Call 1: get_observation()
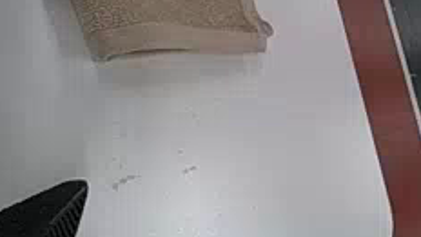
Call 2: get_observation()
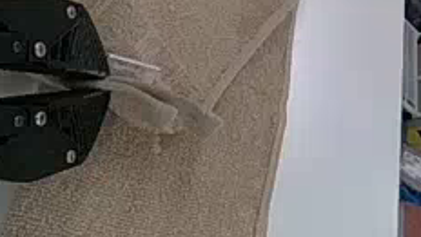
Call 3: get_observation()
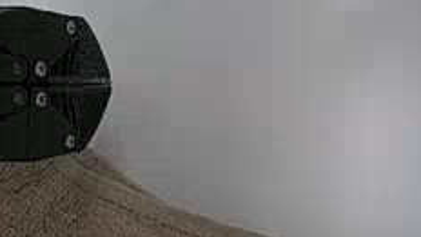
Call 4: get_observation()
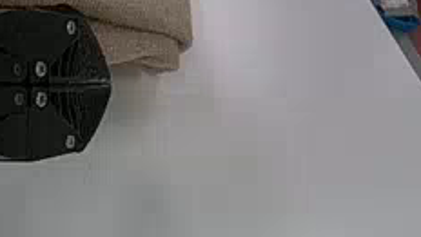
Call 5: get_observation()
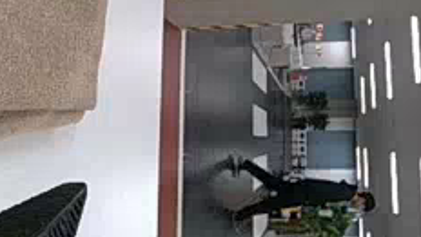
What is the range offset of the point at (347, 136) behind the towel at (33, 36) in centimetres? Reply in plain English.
The point at (347, 136) is farther from the camera than the towel at (33, 36) by 972.3 cm.
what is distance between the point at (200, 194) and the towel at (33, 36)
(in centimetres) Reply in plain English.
A straight line from the point at (200, 194) to the towel at (33, 36) would be 349.7 cm long.
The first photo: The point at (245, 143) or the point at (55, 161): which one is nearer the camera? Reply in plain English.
For the point at (245, 143) versus the point at (55, 161), closer to the camera is the point at (55, 161).
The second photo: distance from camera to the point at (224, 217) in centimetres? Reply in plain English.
The point at (224, 217) sits 27.0 cm from the camera.
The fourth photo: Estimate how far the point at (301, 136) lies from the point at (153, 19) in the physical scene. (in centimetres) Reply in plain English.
The distance separating the point at (153, 19) and the point at (301, 136) is roughly 14.8 cm.
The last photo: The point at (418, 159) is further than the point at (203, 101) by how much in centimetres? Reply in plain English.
From the camera, the point at (418, 159) is more distant than the point at (203, 101) by 235.8 cm.
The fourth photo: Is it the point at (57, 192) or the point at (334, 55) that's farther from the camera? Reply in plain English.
Checking the point at (57, 192) against the point at (334, 55), the farther from the camera turns out to be the point at (334, 55).
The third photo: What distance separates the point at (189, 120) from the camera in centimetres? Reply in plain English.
The z-distance from the camera to the point at (189, 120) is 26.1 cm.
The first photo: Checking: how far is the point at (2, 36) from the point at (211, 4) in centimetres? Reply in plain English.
Taking depth into account, the point at (2, 36) and the point at (211, 4) are 15.1 cm apart.
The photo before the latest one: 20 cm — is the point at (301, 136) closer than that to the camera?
No
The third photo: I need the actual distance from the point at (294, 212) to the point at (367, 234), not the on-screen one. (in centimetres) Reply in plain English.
distance from the point at (294, 212) to the point at (367, 234) is roughly 4.9 cm
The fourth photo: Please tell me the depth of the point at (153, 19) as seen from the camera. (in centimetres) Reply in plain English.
In camera coordinates, the point at (153, 19) has a depth of 27.5 cm.
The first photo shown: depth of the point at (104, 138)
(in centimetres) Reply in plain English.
The distance between the lens and the point at (104, 138) is 24.1 cm.
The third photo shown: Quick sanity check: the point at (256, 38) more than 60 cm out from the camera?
No
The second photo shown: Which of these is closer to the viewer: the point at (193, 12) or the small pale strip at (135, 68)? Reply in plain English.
Between the point at (193, 12) and the small pale strip at (135, 68), the one more in the foreground is the small pale strip at (135, 68).
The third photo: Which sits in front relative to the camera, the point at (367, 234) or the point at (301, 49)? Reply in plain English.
Between the point at (367, 234) and the point at (301, 49), the lens is nearest to the point at (367, 234).
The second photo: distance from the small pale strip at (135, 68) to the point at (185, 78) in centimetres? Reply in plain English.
The distance of the small pale strip at (135, 68) from the point at (185, 78) is about 3.8 cm.
